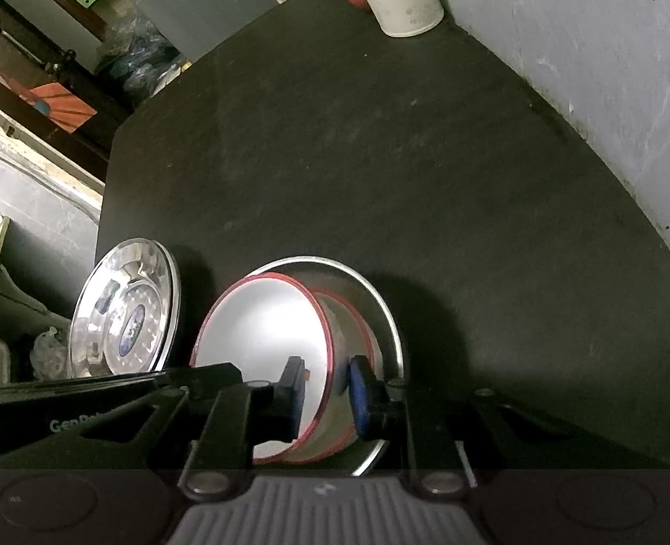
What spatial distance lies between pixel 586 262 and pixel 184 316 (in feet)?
0.938

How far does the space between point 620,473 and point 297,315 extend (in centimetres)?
13.4

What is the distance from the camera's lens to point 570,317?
0.181 m

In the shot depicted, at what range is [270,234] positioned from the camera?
0.302 meters

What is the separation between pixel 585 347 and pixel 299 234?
0.666 ft

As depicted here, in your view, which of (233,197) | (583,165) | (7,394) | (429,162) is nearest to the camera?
(7,394)

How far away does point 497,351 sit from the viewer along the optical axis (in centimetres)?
19.4

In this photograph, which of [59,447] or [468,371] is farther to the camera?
[468,371]

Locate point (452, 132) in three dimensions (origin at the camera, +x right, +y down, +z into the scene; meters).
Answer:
(0.083, -0.098, 0.262)

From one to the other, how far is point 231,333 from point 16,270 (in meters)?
1.308

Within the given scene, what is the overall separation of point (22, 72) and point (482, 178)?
1774 millimetres

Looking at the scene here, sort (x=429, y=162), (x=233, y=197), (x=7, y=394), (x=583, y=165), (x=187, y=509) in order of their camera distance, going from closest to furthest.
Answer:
(x=187, y=509)
(x=7, y=394)
(x=583, y=165)
(x=429, y=162)
(x=233, y=197)

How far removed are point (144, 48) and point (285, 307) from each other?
1.760 meters

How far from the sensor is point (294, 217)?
298 millimetres

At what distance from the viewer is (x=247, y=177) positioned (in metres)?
0.345

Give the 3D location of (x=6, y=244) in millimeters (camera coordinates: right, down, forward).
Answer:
(-1017, -82, 928)

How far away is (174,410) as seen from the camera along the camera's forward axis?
0.079 m

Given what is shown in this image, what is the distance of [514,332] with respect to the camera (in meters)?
0.193

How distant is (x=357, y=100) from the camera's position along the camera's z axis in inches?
12.59

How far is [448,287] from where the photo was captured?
221mm

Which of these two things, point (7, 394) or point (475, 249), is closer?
point (7, 394)

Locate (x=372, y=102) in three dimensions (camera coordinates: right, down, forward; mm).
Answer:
(32, -140, 310)

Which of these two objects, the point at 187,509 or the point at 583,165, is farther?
the point at 583,165
